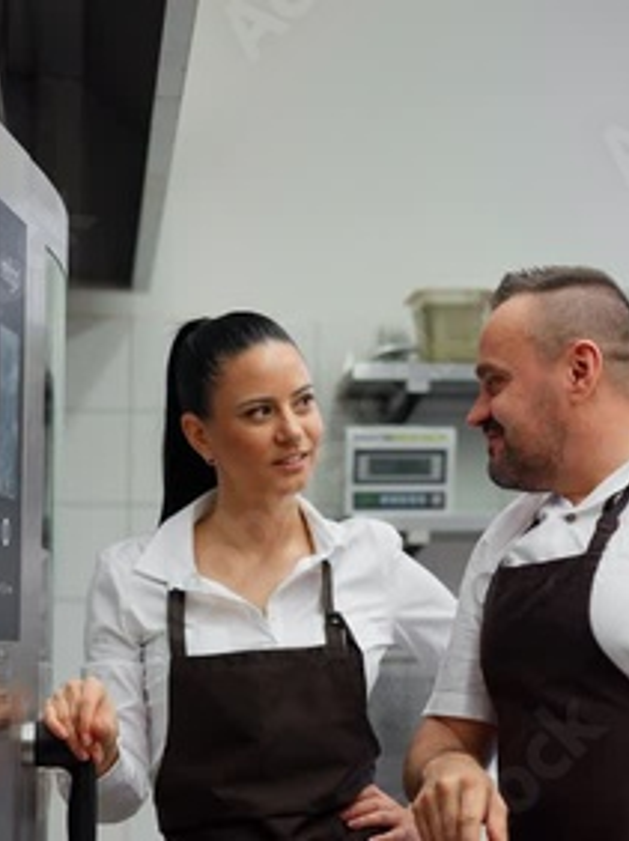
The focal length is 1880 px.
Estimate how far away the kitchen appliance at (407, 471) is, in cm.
353.3
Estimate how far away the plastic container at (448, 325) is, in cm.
353.5
